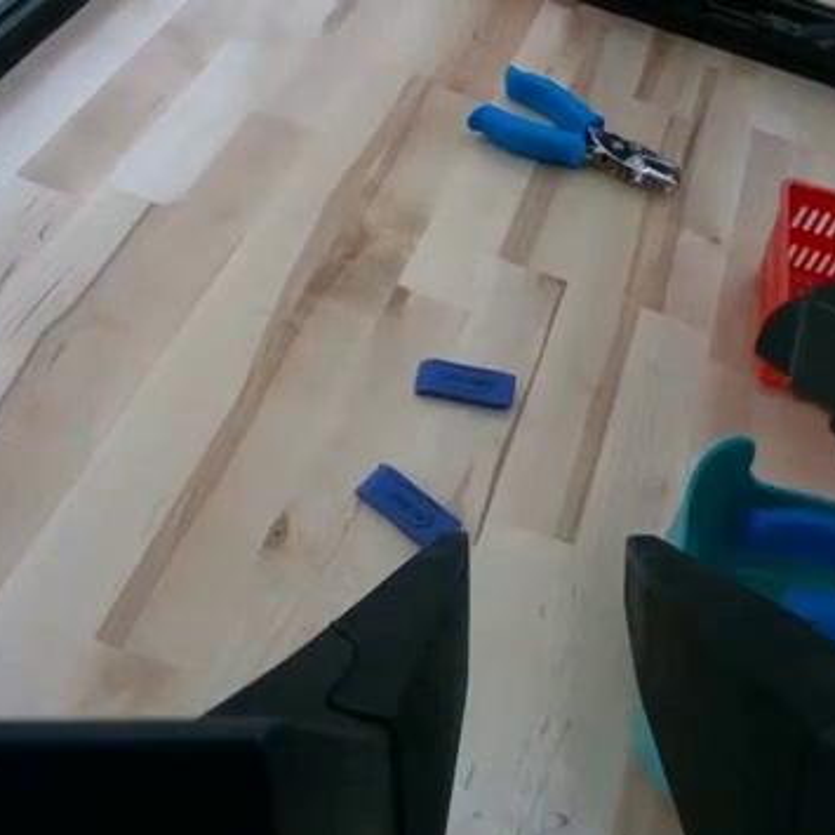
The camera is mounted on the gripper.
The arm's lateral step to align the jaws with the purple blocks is 2.0 cm to the left.
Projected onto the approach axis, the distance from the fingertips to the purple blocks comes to 27.2 cm.
